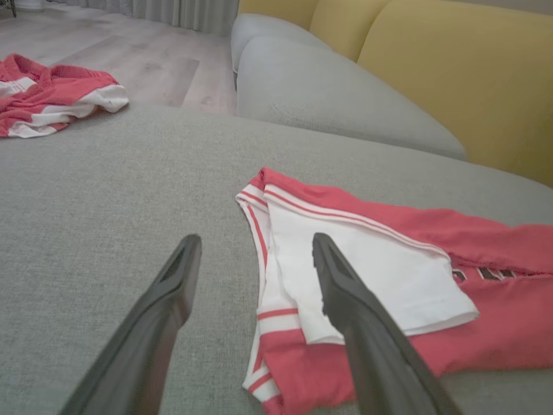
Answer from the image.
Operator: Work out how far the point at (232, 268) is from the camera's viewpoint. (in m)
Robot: approximately 0.200 metres
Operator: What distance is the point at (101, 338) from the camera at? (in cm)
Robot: approximately 14.5 centimetres
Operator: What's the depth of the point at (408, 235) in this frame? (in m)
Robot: approximately 0.251 metres
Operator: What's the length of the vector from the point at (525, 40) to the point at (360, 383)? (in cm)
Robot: approximately 99.7 centimetres
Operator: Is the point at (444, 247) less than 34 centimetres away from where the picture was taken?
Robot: yes
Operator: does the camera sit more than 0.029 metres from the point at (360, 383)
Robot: yes
